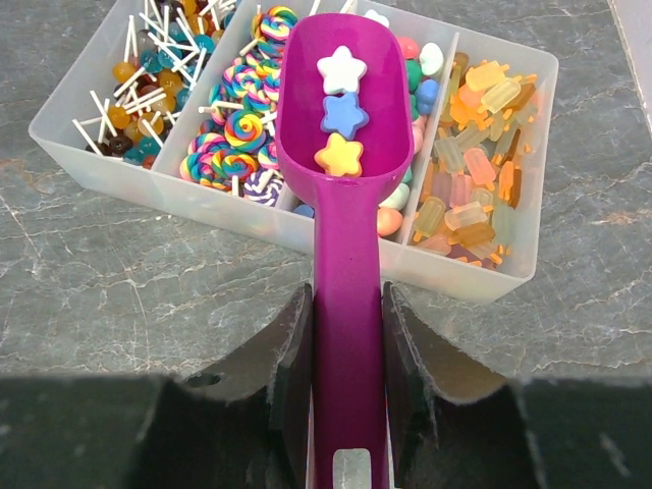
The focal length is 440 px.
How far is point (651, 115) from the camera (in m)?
0.37
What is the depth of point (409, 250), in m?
0.23
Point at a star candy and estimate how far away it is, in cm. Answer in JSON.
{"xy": [340, 68], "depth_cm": 21.9}
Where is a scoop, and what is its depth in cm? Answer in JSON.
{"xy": [349, 427], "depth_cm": 12.4}
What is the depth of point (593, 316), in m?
0.29
